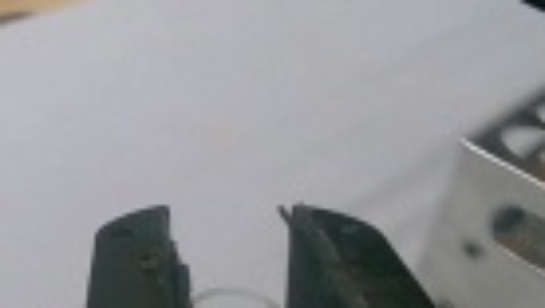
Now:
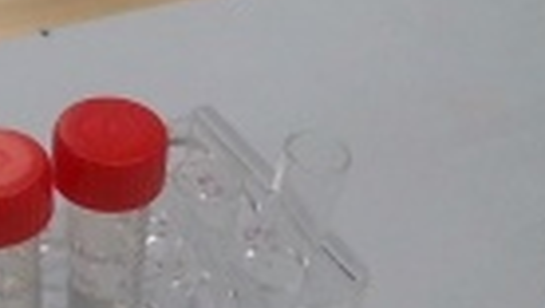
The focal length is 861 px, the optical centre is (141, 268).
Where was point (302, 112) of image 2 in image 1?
[44, 158]
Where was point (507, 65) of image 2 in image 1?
[250, 85]
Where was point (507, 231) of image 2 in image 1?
[244, 259]
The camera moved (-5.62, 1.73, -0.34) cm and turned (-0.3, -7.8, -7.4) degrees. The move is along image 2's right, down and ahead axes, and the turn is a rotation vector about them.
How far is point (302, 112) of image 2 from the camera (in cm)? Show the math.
Match in image 1: (44, 158)
Lens distortion: small
Corrected for the turn = (44, 158) rotated by (0.3, 7.8, 7.4) degrees = (176, 150)
Shift in x = 176 - 302 = -126 px
Pixels from centre = 176 - 141 = 35 px
Depth = (focal length * move right - pixels from centre * move ahead) / shift = (861 * (-5.62) - 35 * (-0.34)) / (-126) = (-4838.82 - (-11.9)) / (-126) = -4826.92 / (-126) = 38.3 cm
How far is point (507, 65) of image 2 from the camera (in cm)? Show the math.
Match in image 1: (250, 85)
Lens distortion: small
Corrected for the turn = (250, 85) rotated by (0.3, 7.8, 7.4) degrees = (396, 99)
Shift in x = 396 - 507 = -111 px
Pixels from centre = 396 - 141 = 255 px
Depth = (focal length * move right - pixels from centre * move ahead) / shift = (861 * (-5.62) - 255 * (-0.34)) / (-111) = (-4838.82 - (-86.7)) / (-111) = -4752.12 / (-111) = 42.8 cm
